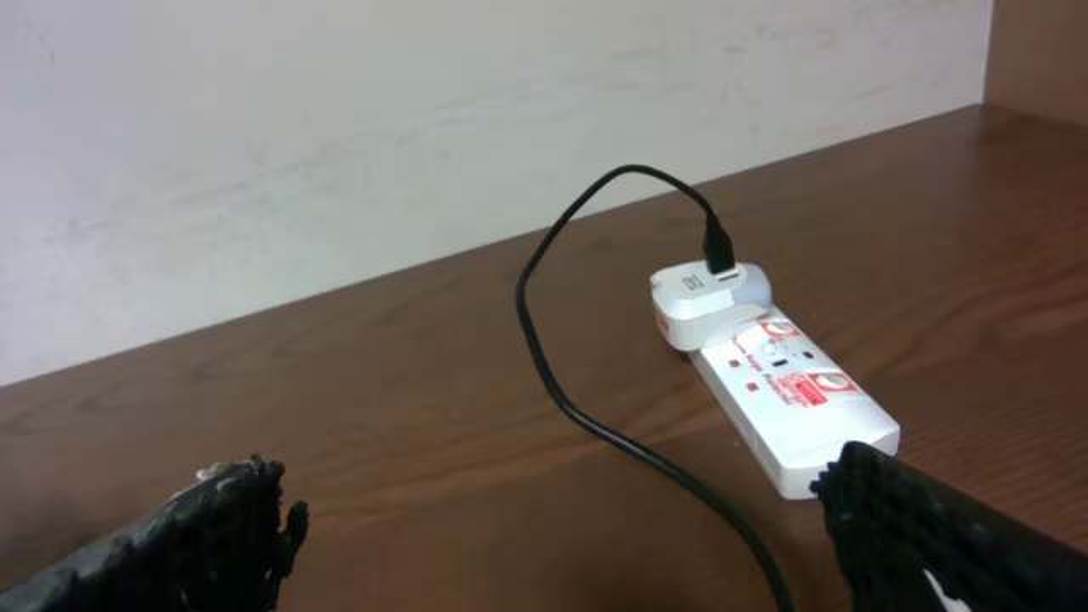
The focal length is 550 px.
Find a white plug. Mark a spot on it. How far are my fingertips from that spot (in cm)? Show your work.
Where the fingertips would meet: pixel (537, 505), depth ~ 9.5 cm
White plug: pixel (708, 305), depth ~ 33.3 cm
Forward = object depth - fingertip depth = 33.3 - 9.5 = 23.8 cm
Right of the fingertips ~ 10.2 cm
Down from the fingertips ~ -3.4 cm
Total distance = sqrt(forward**2 + right**2 + down**2) = sqrt(23.8**2 + 10.2**2 + (-3.4)**2) = 26.1 cm
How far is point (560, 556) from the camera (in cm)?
27.2
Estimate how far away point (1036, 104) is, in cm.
55.2
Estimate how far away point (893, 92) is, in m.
0.60
